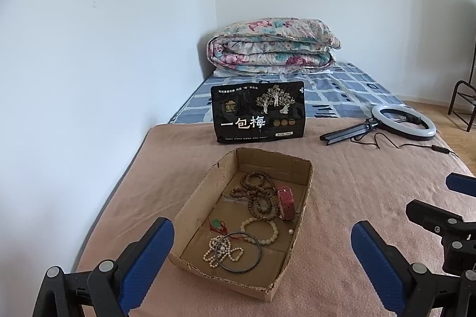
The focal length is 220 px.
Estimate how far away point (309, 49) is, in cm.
106.3
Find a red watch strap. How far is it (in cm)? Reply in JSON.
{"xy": [286, 207], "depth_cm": 32.6}
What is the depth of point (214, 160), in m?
0.515
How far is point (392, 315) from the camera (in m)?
0.204
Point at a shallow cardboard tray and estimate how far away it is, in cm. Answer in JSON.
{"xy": [203, 184], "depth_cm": 36.8}
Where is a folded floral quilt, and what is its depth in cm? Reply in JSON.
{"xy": [270, 46], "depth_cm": 107.0}
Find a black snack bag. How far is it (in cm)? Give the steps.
Pixel: (260, 115)
Edges: (212, 115), (304, 108)
Span in the image = sqrt((304 - 212)^2 + (115 - 108)^2) = 92 px
True span ≈ 23.5 cm
Distance from the camera = focal length * true span / span in the image = 220 * 23.5 / 92 = 56.2 cm
